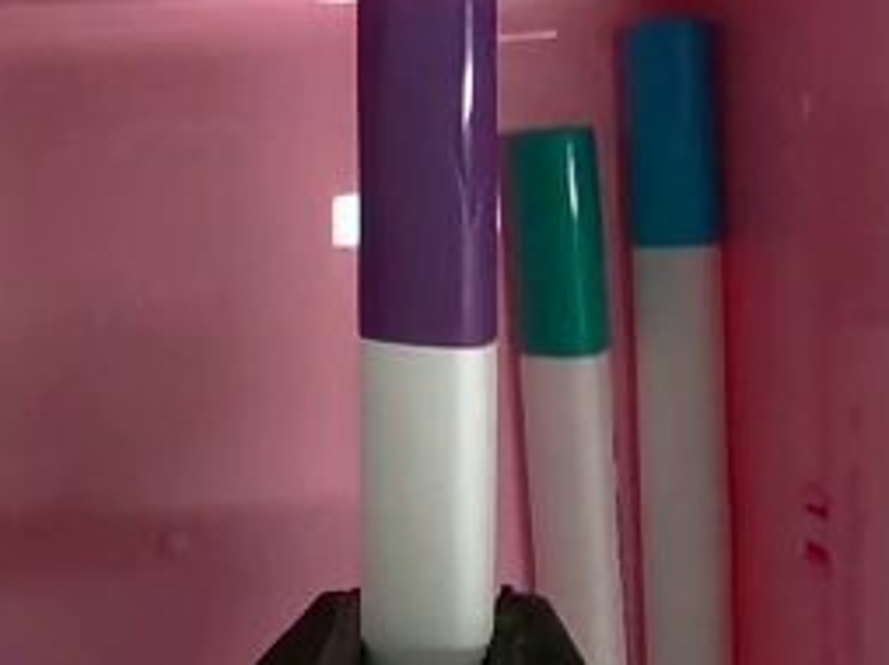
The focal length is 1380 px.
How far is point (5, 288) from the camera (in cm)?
17.6
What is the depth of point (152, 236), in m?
0.178
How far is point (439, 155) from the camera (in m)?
0.116
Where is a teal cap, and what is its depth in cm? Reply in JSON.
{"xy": [554, 211], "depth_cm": 18.1}
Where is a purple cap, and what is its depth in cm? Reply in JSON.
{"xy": [421, 29], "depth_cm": 11.4}
